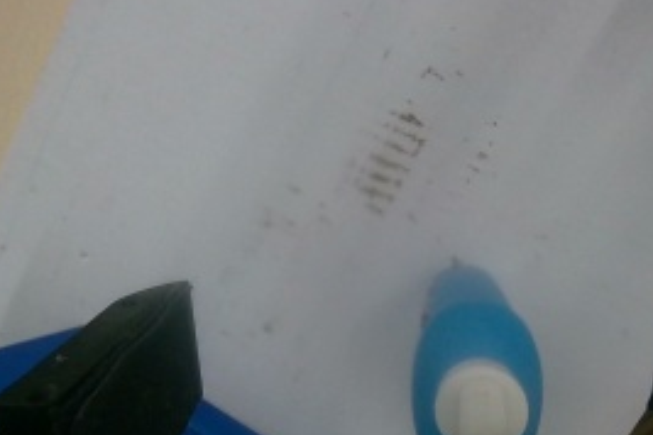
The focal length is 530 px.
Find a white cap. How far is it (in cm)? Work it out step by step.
Position in the image: (480, 397)
Endpoints: (436, 406), (527, 406)
Size in the image = 527 − 436 = 91 px
Physical size ≈ 3.1 cm
Distance = focal length × physical size / size in the image = 530 × 3.1 / 91 = 18.1 cm
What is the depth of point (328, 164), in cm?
37.5
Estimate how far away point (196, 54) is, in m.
0.381
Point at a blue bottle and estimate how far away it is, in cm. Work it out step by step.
Position in the image: (478, 362)
Endpoints: (414, 373), (539, 373)
Size in the image = 539 − 414 = 125 px
Physical size ≈ 4.8 cm
Distance = focal length × physical size / size in the image = 530 × 4.8 / 125 = 20.4 cm
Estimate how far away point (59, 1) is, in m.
0.399
